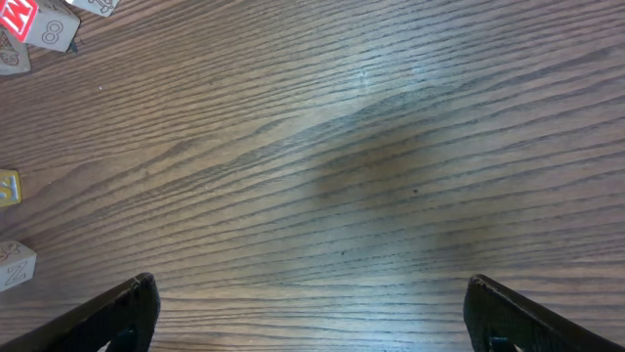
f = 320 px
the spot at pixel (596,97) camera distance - 17.2 centimeters.
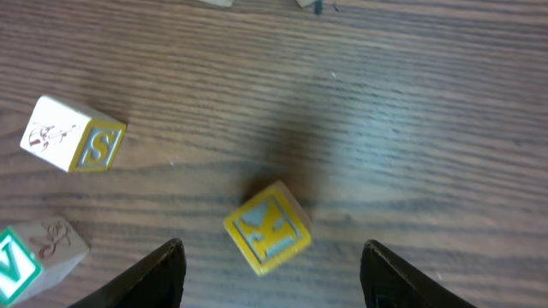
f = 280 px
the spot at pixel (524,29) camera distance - 13.7 centimeters.
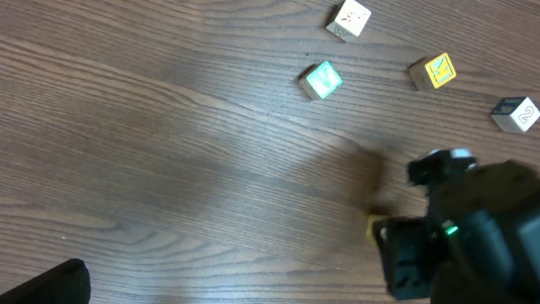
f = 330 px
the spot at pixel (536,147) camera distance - 44.1 centimeters.
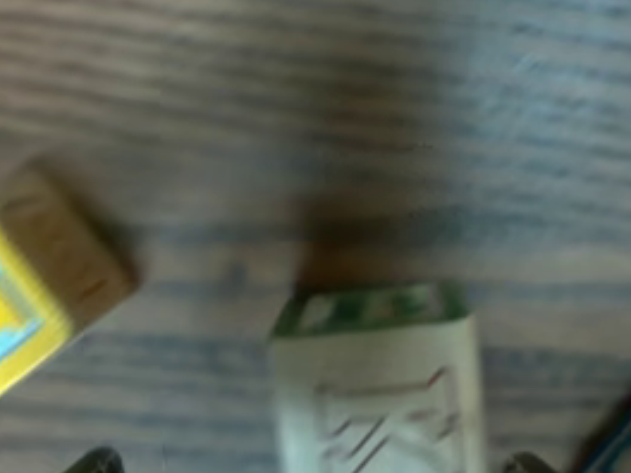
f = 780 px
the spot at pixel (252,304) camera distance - 14.2 centimeters.
